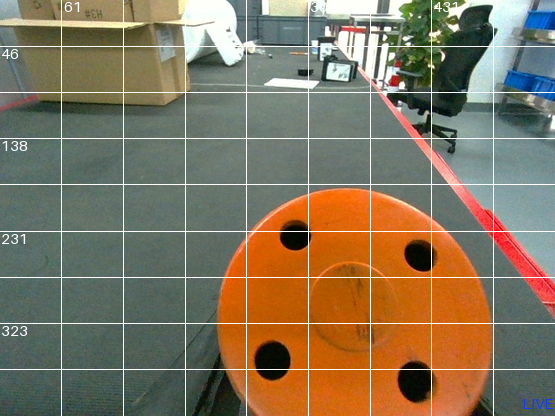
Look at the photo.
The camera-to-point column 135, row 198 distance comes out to 24.8 inches.
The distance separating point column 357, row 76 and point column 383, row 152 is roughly 37.3 inches.
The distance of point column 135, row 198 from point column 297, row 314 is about 24.5 inches.
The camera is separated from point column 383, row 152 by 33.7 inches.
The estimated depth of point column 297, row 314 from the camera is 2.8 inches.
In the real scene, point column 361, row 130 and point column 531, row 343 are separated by 28.4 inches, point to point.
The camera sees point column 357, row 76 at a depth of 65.0 inches.
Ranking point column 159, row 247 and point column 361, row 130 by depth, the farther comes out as point column 361, row 130.
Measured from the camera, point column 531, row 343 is 14.8 inches away.
